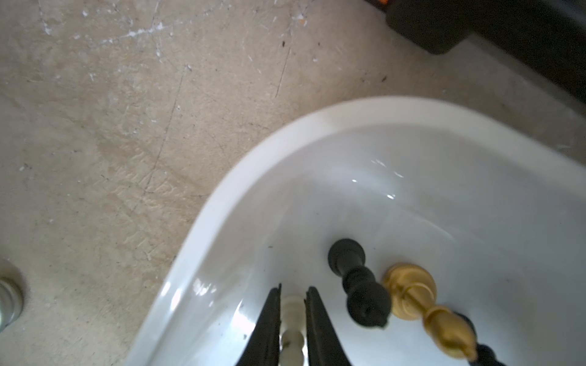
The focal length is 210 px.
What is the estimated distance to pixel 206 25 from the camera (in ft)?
0.366

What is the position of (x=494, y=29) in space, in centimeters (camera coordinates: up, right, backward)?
(5.1, 7.3, -7.3)

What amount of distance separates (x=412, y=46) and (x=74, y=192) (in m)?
0.198

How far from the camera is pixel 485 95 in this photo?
108 mm

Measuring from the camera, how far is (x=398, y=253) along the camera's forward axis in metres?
0.105

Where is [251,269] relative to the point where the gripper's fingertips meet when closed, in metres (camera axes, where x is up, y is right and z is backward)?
(0.008, -0.022, -0.013)

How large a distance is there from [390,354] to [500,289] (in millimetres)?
63

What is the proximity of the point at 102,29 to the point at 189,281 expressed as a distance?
145 mm

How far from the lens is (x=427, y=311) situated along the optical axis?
3.14 inches

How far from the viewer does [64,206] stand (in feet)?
0.373

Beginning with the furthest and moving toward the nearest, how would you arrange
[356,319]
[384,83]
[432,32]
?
[384,83]
[432,32]
[356,319]

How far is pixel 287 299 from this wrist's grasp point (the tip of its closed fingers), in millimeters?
13

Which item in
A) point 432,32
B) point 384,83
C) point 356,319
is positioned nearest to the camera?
point 356,319

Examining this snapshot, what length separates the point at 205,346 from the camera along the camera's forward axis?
0.109 meters

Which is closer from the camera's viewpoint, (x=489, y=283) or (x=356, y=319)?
(x=356, y=319)

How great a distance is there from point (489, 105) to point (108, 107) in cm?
20.5

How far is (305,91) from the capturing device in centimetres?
11.1

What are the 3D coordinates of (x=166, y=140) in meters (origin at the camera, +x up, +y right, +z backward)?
(0.021, -0.068, -0.112)

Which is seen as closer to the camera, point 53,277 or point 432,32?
point 432,32

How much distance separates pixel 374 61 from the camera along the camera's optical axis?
110 mm

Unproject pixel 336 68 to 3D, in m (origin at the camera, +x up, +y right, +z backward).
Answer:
(0.057, 0.024, -0.110)

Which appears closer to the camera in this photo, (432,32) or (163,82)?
(432,32)

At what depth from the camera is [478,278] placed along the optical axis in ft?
0.342

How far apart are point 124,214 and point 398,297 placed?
0.147 metres

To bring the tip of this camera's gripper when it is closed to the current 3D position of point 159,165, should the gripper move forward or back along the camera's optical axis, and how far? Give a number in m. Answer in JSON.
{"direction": "forward", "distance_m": 0.017}

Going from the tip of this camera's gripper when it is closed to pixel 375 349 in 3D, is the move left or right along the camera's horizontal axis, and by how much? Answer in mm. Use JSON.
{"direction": "right", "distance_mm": 43}
